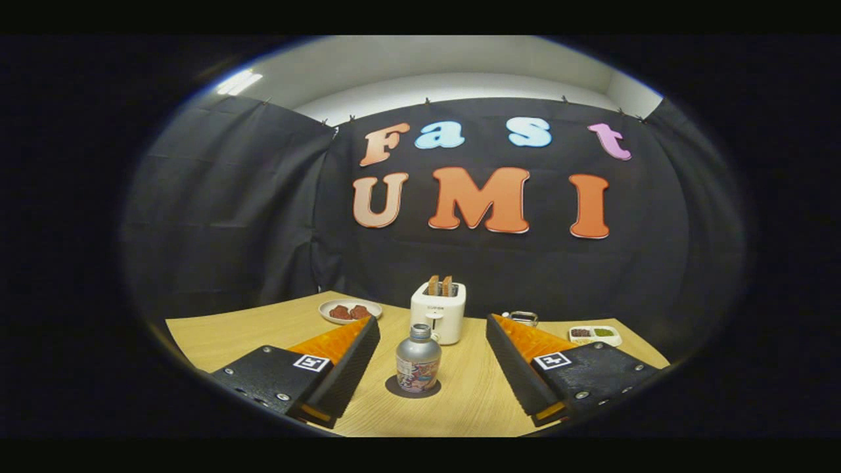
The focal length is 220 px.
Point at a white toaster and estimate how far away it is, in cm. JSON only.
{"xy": [436, 309], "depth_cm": 50.5}
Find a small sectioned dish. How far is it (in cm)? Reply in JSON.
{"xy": [585, 334], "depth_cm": 47.8}
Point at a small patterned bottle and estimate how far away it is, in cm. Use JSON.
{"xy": [418, 350], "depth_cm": 28.9}
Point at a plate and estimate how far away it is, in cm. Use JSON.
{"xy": [349, 303], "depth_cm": 77.6}
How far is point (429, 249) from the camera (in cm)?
87.8
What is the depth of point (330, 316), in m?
0.613
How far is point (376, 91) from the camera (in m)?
1.223
